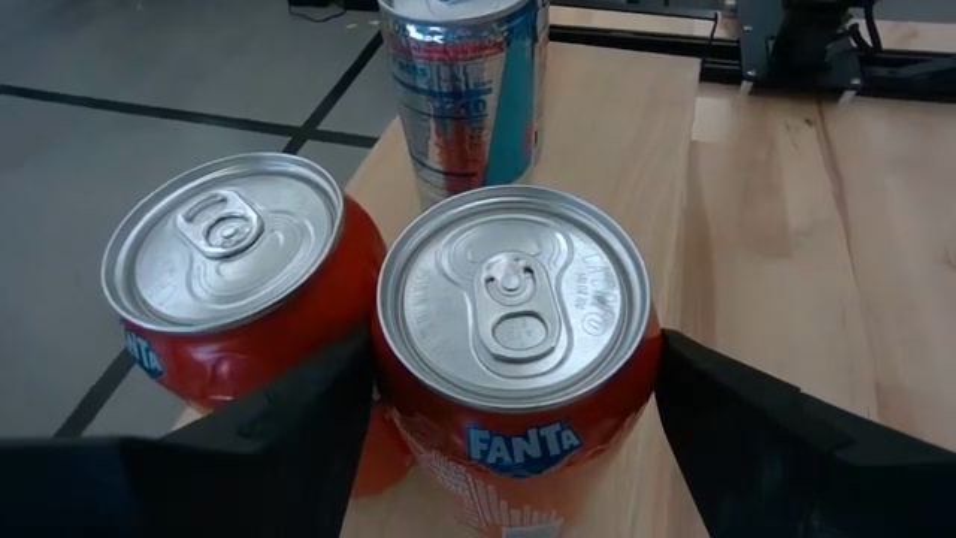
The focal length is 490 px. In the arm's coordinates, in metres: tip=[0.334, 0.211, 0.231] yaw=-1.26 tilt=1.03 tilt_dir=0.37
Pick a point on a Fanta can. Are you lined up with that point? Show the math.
Fanta can: pixel (514, 336)
Going straight down, the gripper lands at: (525, 358)
Offset right in the image ≈ -0.001 m
Offset up in the image ≈ -0.007 m, after correcting for the viewing angle (in raw pixels, the point is above the landing spot)
Image right, in the arm's axes = (cos(yaw), sin(yaw)) = (cos(-1.26), sin(-1.26)) = (0.306, -0.952)
Image up, in the arm's axes = (-sin(yaw), cos(yaw)) = (0.952, 0.306)
Move = offset right × image right + offset up × image up = -0.001 × (0.306, -0.952) + (-0.007) × (0.952, 0.306) = (-0.007, -0.001) m
New position = tip + move = (0.334, 0.211) + (-0.007, -0.001) = (0.327, 0.210) m
Length of the move = √((-0.007)² + (-0.001)²) = 0.007 m
Lined up (within 0.02 m)? 0.007 < 0.02, so yes
